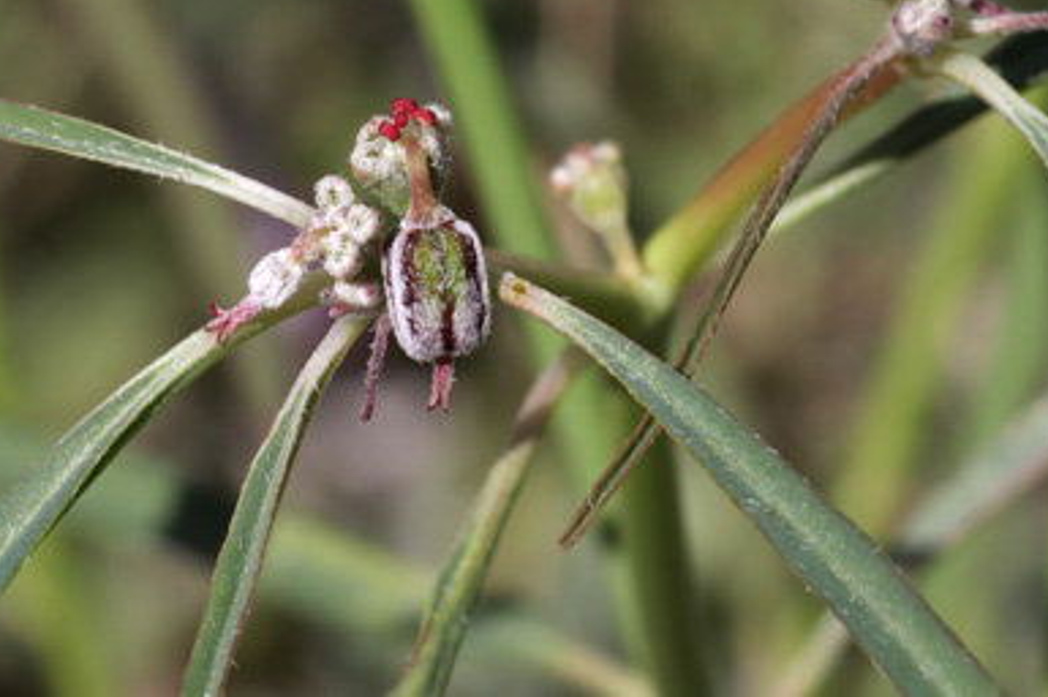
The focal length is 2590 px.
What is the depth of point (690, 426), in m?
0.07
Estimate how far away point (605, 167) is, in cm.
9.3
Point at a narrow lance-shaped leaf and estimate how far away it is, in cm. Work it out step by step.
Location: (736, 265)
Edge pixels: (572, 543), (888, 36)
Apparent size = sqrt((888 - 572)^2 + (543 - 36)^2) = 597 px
Physical size: about 1.8 cm
Distance from the camera = focal length * physical size / apparent size = 2590 * 1.8 / 597 = 7.8 cm
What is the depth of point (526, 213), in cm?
11.4
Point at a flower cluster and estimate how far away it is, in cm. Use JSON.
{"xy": [409, 260], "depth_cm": 7.8}
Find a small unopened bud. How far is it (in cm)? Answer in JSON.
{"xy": [600, 200], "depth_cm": 9.2}
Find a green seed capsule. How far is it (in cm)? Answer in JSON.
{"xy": [436, 292], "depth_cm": 7.7}
